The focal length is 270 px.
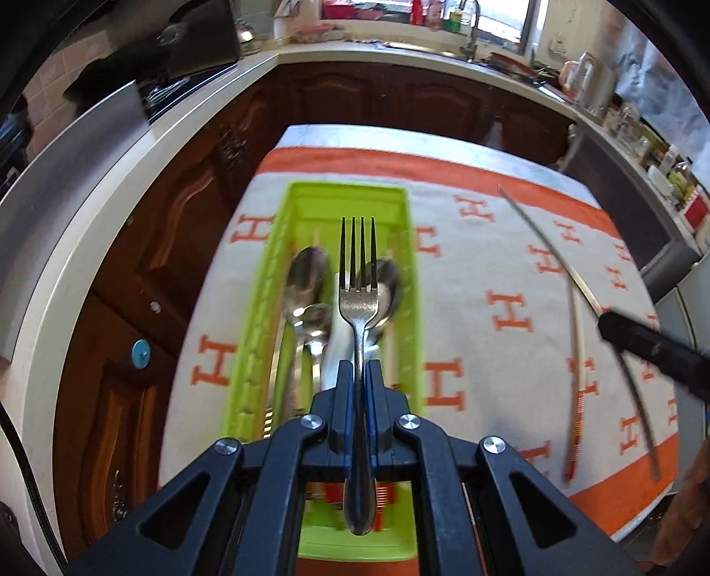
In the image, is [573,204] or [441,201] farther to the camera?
[573,204]

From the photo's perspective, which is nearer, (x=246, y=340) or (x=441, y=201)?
(x=246, y=340)

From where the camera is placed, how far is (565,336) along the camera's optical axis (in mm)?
225

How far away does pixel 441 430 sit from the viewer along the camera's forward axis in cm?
7.5

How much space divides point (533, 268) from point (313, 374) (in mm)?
267

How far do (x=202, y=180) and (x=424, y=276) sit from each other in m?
0.404

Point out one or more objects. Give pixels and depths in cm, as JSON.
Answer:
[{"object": "knife", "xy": [555, 253], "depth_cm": 28.6}, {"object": "steel fork", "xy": [360, 306], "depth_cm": 14.7}, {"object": "lime-green utensil tray", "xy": [262, 310], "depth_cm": 19.4}]

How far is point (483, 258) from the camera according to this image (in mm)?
270

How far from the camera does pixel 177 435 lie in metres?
0.165

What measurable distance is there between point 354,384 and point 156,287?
33.0 centimetres

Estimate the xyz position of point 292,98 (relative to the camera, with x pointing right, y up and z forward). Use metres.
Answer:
(-0.197, 0.656, 0.690)

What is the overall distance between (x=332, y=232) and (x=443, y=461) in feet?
0.796

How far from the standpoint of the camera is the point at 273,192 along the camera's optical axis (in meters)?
0.307

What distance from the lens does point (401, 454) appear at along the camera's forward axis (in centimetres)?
7.0

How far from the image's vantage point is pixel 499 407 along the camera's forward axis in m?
0.190

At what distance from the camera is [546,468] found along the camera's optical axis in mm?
159

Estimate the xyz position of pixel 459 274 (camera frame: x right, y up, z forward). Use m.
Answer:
(0.105, 0.026, 0.257)

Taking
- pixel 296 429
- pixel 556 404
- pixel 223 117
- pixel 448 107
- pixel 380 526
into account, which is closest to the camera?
pixel 296 429
